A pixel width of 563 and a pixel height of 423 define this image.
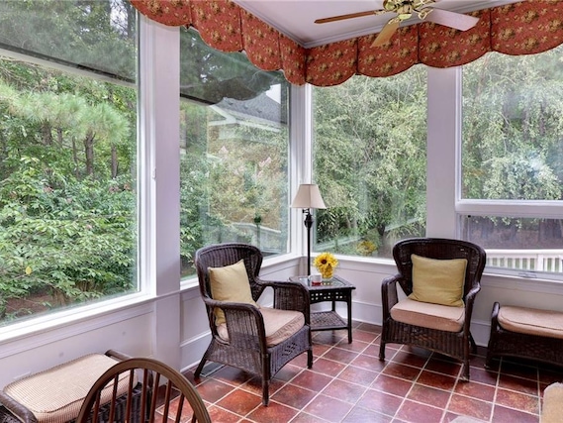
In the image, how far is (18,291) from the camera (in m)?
1.98

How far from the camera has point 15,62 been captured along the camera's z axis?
6.41ft

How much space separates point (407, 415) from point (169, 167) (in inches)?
88.9

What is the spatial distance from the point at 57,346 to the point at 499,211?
3.50 metres

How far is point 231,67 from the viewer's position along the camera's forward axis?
11.1ft

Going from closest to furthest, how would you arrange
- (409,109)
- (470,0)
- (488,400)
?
(488,400)
(470,0)
(409,109)

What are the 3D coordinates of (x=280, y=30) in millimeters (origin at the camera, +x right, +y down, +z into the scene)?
(-11, -1819, 3738)

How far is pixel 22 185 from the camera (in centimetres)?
199

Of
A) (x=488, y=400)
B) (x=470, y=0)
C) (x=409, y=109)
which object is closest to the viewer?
(x=488, y=400)

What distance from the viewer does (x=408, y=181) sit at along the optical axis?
377 cm

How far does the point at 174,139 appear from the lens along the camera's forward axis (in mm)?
2706

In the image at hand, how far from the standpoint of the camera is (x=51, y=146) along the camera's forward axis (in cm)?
210

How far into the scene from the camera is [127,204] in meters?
2.53

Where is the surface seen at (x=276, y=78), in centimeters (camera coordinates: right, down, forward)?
(-5, -143, 402)

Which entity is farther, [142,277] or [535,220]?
[535,220]

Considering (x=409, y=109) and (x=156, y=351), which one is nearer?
(x=156, y=351)

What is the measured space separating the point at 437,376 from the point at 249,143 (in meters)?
2.55

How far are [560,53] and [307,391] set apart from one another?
334 centimetres

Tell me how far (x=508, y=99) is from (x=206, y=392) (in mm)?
3420

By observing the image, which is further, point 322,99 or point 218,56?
point 322,99

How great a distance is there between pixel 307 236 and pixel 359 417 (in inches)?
82.9

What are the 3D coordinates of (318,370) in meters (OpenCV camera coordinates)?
(0.28, 1.23, 2.88)

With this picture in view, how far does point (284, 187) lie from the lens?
4165 millimetres
